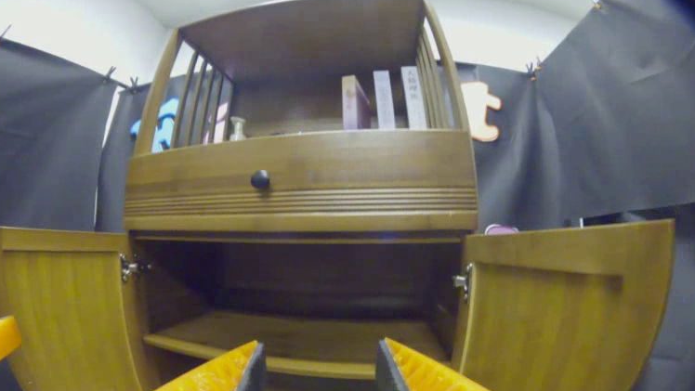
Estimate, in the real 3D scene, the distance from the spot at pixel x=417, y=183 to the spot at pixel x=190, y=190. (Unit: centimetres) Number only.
31.0
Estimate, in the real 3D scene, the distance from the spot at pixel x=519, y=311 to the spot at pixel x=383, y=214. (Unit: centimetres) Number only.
19.6
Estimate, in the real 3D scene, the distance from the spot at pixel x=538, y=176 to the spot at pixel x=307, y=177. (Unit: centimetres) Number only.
93.8
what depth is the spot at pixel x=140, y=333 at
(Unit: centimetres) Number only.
36.3
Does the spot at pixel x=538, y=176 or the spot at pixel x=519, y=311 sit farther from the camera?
spot at pixel x=538, y=176
